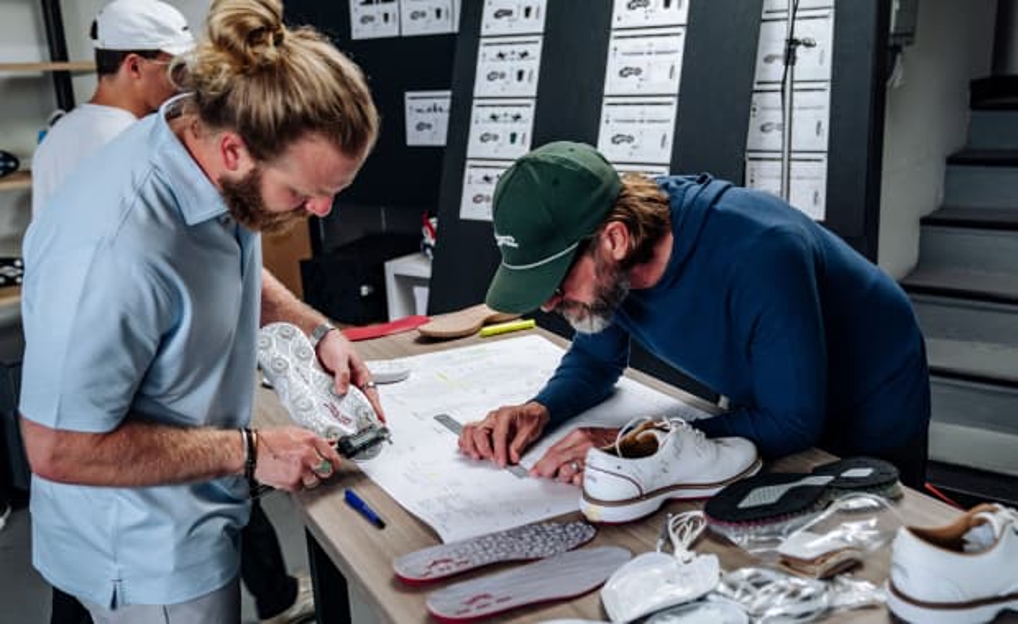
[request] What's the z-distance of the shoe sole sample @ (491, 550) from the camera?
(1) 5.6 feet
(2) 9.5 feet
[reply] (1)
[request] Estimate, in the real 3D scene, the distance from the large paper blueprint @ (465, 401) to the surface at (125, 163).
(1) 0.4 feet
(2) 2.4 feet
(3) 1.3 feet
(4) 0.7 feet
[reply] (2)
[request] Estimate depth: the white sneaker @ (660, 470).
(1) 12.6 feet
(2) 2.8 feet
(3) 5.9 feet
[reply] (3)
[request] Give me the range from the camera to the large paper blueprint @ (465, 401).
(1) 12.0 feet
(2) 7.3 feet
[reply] (2)
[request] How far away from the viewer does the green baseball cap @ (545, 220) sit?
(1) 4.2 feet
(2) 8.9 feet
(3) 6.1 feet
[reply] (3)
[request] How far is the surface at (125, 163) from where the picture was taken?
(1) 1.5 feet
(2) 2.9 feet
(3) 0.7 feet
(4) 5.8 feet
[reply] (4)
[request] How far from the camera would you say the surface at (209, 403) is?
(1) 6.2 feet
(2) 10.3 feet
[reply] (1)
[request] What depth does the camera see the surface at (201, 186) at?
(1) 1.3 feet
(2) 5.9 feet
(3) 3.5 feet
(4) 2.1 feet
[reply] (2)
